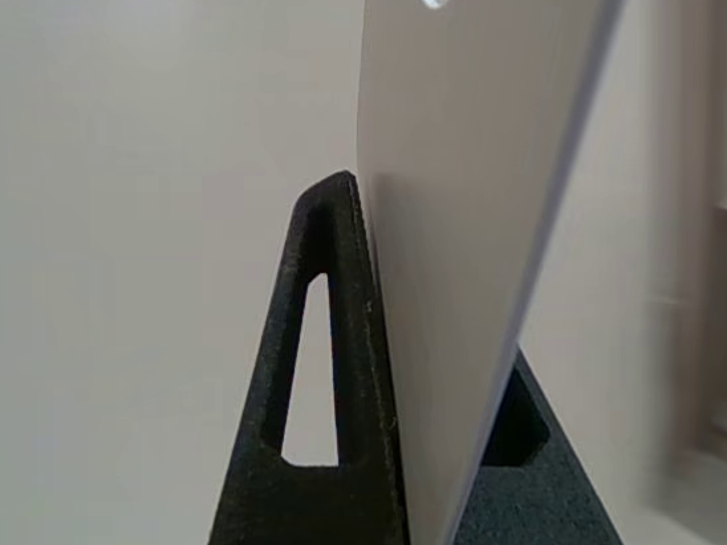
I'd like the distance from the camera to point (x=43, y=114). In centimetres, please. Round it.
28 cm

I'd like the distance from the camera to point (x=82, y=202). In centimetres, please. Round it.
30 cm

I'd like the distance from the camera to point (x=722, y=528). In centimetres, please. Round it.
112 cm

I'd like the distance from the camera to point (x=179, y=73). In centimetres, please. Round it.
33 cm

